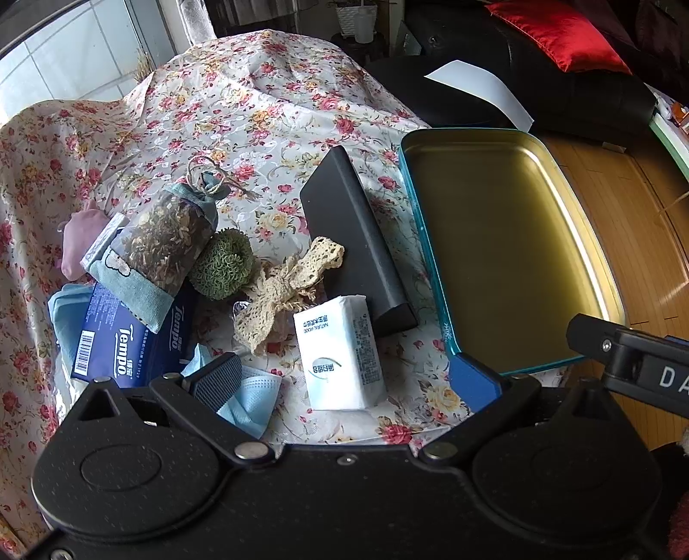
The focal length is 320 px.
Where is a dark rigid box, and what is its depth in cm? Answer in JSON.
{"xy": [358, 241], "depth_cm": 22.9}
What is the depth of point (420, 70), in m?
0.62
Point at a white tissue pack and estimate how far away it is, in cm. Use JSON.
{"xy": [342, 353], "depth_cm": 19.0}
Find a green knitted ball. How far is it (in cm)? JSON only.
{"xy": [222, 269], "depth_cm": 22.6}
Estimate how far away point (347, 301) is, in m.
0.20
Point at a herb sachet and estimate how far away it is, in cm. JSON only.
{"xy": [168, 241], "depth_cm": 19.7}
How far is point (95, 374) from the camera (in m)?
0.18
